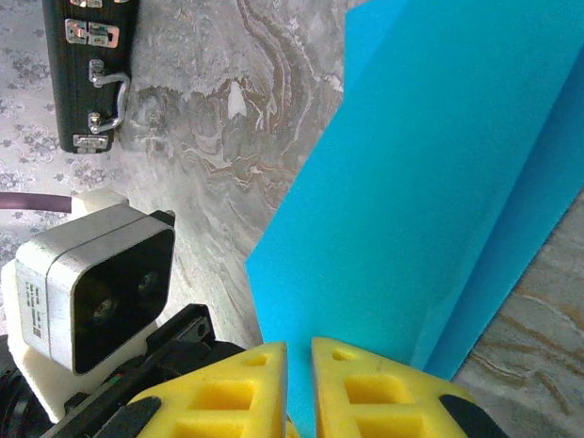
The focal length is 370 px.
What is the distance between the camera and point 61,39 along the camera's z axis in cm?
32.2

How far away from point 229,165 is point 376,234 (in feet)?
0.388

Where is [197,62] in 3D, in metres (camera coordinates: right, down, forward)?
(-0.057, -0.094, 0.219)

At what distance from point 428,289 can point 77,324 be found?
95mm

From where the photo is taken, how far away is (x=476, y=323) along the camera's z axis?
8.3 cm

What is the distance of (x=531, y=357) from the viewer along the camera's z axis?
75 millimetres

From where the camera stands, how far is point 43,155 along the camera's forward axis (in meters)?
0.619

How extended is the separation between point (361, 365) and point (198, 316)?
0.431ft

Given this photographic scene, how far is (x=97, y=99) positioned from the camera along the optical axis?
0.411m

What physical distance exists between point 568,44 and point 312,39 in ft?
0.263

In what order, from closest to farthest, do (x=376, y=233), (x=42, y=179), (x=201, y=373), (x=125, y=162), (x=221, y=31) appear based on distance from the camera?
(x=201, y=373) → (x=376, y=233) → (x=221, y=31) → (x=125, y=162) → (x=42, y=179)

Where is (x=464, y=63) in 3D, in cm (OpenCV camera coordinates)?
(3.6, -3.2, 7.6)

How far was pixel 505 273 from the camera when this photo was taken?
0.251ft

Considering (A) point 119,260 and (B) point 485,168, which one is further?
(A) point 119,260

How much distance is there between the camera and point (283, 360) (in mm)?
81

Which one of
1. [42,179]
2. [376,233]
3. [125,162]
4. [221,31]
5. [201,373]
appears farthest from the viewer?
[42,179]

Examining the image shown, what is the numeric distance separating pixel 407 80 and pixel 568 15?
0.032 m

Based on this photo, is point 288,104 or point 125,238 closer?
point 125,238

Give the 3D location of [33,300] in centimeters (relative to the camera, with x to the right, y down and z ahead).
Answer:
(-7.3, 2.3, 10.4)

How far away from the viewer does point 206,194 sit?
0.762 feet

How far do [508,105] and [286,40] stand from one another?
0.299 feet

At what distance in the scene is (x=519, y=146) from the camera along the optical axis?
0.070 m
